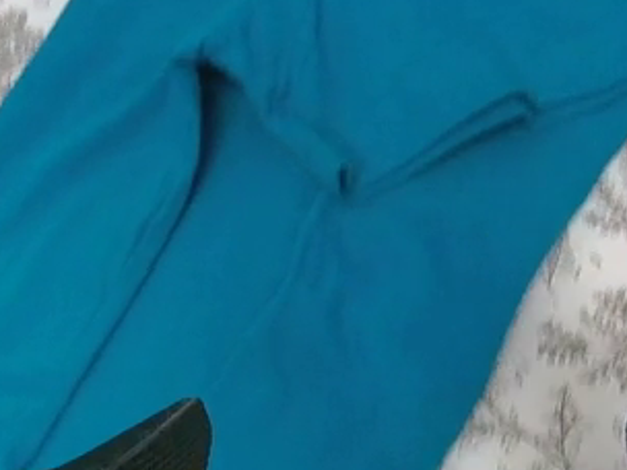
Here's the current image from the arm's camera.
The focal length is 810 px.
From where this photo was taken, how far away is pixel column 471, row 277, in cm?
approximately 27.8 centimetres
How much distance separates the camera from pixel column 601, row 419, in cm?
approximately 25.9 centimetres
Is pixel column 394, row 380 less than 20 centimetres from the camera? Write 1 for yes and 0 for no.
0
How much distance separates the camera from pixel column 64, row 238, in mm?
approximately 340 millimetres
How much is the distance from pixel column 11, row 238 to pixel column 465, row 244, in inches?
approximately 7.3 inches
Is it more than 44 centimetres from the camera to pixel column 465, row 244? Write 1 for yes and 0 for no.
0
